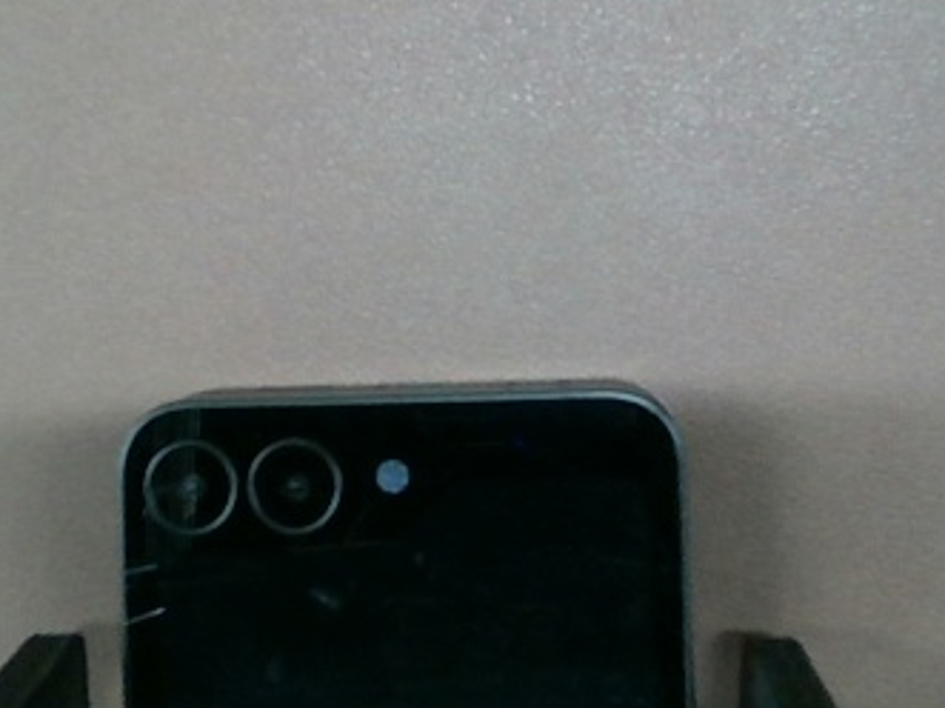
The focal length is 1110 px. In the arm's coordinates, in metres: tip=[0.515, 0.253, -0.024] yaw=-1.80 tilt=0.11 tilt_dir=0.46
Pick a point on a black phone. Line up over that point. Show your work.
Black phone: at (409, 646)
Spot straight below the gripper: (416, 662)
Offset right in the picture ≈ 0.004 m
Offset up in the picture ≈ 0.013 m
Picture right, in the arm's axes = (cos(yaw), sin(yaw)) = (cos(-1.80), sin(-1.80)) = (-0.227, -0.974)
Picture up, in the arm's axes = (-sin(yaw), cos(yaw)) = (0.974, -0.227)
Move = offset right × picture right + offset up × picture up = 0.004 × (-0.227, -0.974) + 0.013 × (0.974, -0.227) = (0.012, -0.007) m
Target = tip + move = (0.515, 0.253) + (0.012, -0.007) = (0.527, 0.246) m
Distance to move = √(0.012² + (-0.007)²) = 0.014 m
Lined up before the move (within 0.02 m)? 0.014 < 0.02, so yes
